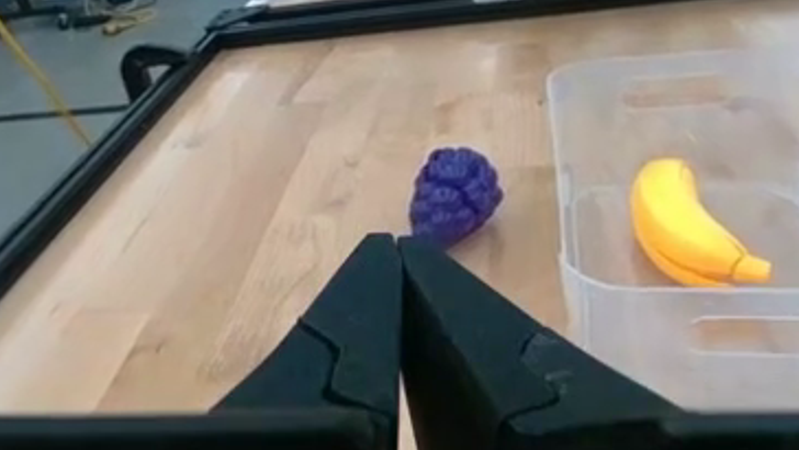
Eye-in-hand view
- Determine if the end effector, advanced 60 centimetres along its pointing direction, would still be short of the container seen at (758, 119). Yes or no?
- No.
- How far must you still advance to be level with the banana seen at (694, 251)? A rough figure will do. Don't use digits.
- Nineteen centimetres.
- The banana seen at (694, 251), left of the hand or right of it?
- Right.
